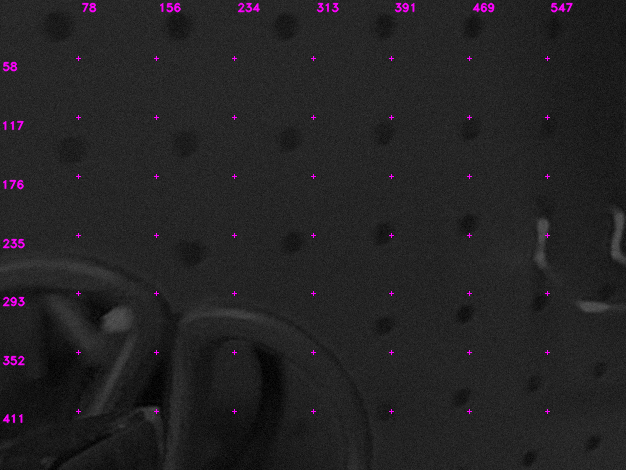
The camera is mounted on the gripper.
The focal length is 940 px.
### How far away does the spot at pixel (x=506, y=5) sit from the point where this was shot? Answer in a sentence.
The depth at the spot at pixel (x=506, y=5) is 260 mm.

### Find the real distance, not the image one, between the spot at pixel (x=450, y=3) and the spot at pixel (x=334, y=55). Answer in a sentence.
The estimated distance from the spot at pixel (x=334, y=55) to the spot at pixel (x=450, y=3) is 36 mm.

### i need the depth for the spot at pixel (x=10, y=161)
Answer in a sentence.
In this image, the depth of the spot at pixel (x=10, y=161) is roughly 219 mm.

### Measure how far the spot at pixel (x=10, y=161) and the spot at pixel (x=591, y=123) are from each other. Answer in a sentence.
In the real scene, the spot at pixel (x=10, y=161) and the spot at pixel (x=591, y=123) are separated by 161 mm, point to point.

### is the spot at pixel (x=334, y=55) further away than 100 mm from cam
Yes.

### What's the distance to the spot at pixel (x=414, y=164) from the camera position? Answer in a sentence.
Seen from the camera, the spot at pixel (x=414, y=164) lies at a depth of 256 mm.

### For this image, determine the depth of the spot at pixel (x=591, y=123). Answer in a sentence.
The camera is separated from the spot at pixel (x=591, y=123) by 276 mm.

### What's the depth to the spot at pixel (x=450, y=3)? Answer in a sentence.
From where the picture was taken, the spot at pixel (x=450, y=3) is about 253 mm away.

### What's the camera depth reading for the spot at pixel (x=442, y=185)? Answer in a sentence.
From the lens, the spot at pixel (x=442, y=185) is about 260 mm away.

